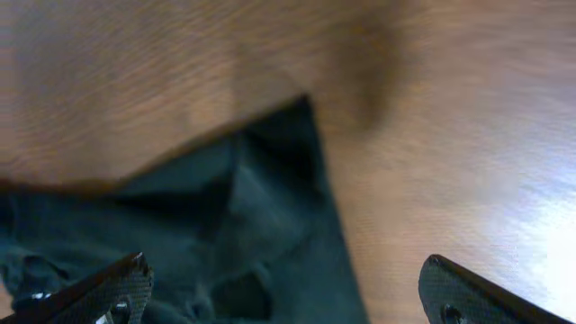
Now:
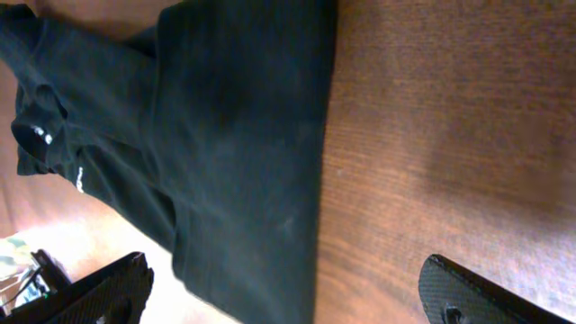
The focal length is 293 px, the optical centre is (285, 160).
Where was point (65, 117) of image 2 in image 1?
[66, 277]
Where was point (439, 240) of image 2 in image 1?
hidden
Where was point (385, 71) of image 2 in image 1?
[348, 170]
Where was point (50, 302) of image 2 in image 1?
on the gripper
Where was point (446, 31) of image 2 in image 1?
[381, 135]
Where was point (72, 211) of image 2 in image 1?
out of view
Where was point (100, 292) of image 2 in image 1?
on the gripper
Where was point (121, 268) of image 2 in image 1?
on the gripper
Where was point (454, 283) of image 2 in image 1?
on the gripper
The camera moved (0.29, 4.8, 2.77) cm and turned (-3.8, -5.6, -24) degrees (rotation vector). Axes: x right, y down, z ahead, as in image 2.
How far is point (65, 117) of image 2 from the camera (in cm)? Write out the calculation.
In image 1: (66, 277)
Lens distortion: small
With the camera's turn undone = (66, 277) rotated by (3.8, 5.6, 24) degrees = (88, 164)
Shift in y = 164 − 117 = 47 px
Pixels from centre = 164 − 160 = 4 px
Depth = (focal length × move down − pixels from centre × move ahead) / shift = (293 × 4.8 − 4 × 2.77) / 47 = (1406.4 − 11.08) / 47 = 1395.32 / 47 = 29.7 cm
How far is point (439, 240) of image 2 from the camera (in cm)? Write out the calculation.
In image 1: hidden, so can't triangulate
Estimated depth ≈ 12.0 cm
